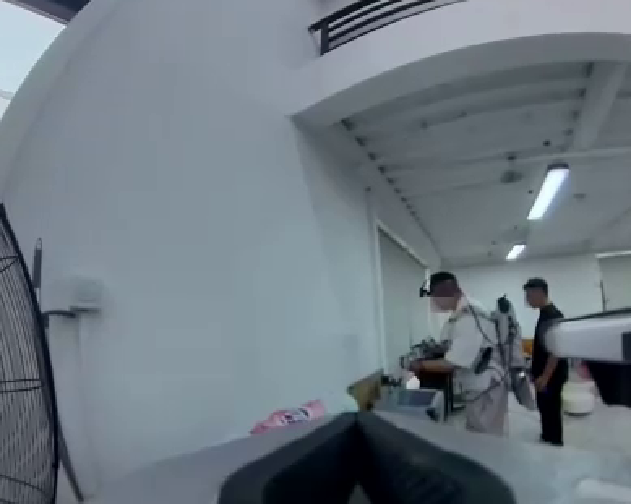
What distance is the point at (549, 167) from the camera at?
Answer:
58 in
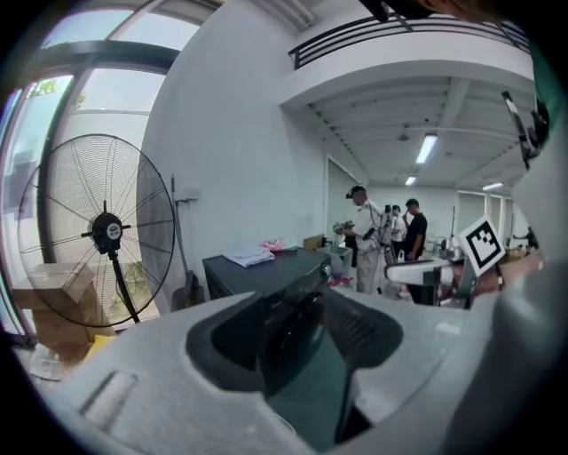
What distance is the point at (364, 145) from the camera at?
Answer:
95 in
